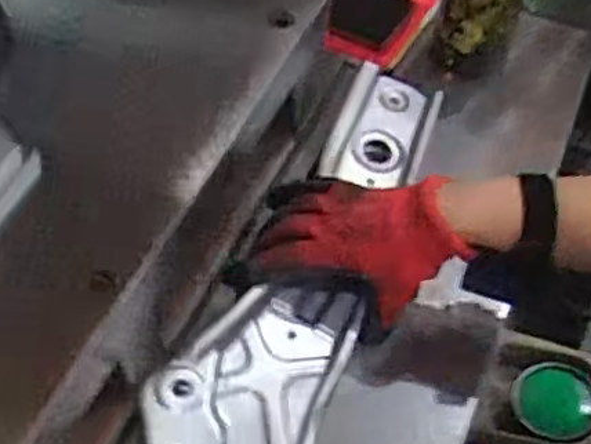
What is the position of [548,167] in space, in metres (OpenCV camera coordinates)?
(0.229, -0.049, 0.711)

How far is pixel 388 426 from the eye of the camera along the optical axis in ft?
1.809

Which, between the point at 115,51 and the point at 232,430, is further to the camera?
the point at 115,51

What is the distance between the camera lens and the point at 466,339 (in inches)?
24.22

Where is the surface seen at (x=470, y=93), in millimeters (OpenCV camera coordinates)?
(159, -118, 725)

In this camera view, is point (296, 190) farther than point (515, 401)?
No

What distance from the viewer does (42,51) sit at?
59.8 centimetres

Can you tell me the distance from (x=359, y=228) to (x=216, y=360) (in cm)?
12.9

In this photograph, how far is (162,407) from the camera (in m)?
0.506

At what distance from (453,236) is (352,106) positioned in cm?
19.3

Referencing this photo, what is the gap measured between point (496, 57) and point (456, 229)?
1.000 feet

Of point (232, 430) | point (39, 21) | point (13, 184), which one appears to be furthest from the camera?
point (39, 21)

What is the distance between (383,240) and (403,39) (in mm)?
296

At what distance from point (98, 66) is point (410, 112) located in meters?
0.261

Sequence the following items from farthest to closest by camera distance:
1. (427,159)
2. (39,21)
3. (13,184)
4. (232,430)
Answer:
(427,159)
(39,21)
(232,430)
(13,184)

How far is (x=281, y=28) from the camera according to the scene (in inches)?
23.19

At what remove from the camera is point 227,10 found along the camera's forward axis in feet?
1.922

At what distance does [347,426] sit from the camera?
55.2 centimetres

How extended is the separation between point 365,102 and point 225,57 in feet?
0.481

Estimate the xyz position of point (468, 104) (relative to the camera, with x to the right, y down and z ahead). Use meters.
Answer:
(0.157, -0.107, 0.718)

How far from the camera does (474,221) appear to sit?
0.519 meters

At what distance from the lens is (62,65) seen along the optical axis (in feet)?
2.003

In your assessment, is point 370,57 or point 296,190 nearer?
point 296,190
